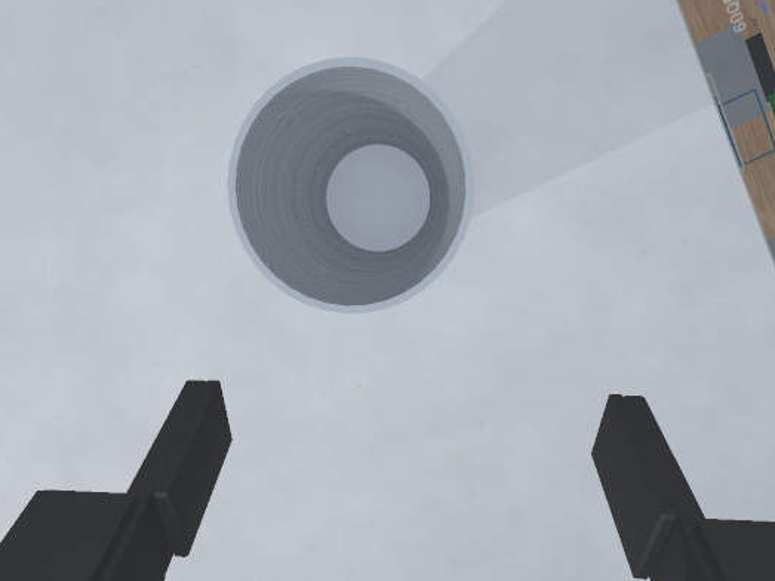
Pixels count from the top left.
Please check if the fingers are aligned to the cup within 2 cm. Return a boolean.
false
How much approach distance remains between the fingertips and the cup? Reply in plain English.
Estimated 21 cm.
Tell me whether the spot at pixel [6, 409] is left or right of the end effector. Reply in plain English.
Left, judging by the image.
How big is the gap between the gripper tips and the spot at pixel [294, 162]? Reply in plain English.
approx 18 cm
